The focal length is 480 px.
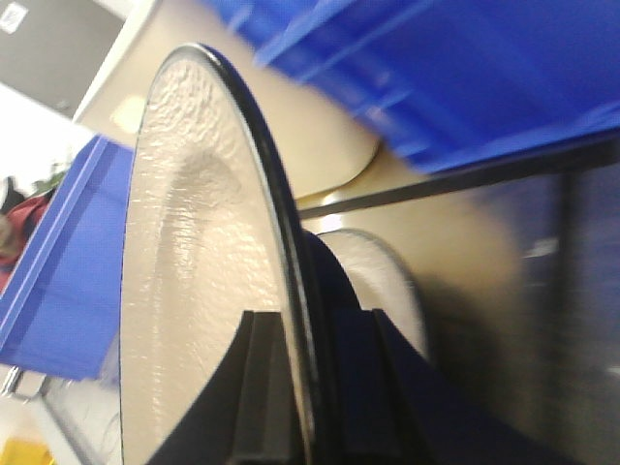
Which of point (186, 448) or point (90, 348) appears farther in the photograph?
point (90, 348)

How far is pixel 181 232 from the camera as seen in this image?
0.22m

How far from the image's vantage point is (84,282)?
2.410 ft

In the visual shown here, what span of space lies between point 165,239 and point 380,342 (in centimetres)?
15.3

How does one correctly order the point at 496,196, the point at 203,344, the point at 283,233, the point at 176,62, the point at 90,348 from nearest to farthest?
the point at 283,233, the point at 176,62, the point at 203,344, the point at 496,196, the point at 90,348

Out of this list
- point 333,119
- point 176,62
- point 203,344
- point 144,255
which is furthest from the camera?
point 333,119

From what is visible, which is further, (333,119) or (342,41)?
(333,119)

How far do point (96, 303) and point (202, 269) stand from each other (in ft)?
2.01

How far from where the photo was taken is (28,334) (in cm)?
69.3

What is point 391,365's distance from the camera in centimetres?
8.8

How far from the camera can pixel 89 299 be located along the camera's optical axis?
2.422ft

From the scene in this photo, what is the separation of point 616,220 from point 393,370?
0.22 meters

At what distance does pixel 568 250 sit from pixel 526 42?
0.369ft

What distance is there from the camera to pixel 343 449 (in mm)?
74

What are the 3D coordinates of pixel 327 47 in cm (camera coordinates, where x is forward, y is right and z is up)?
(27.4, 1.1, 9.9)

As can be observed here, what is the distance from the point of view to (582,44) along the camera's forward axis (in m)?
0.23

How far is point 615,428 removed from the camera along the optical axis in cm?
20.8

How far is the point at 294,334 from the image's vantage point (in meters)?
0.09

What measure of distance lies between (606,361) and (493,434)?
193 mm

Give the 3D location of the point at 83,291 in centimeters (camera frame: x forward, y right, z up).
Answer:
(73.4, -34.2, -10.8)

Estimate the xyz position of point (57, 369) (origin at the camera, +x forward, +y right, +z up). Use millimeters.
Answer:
(715, -371, -221)

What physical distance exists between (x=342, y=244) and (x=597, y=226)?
156 mm

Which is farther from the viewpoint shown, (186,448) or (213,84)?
(213,84)
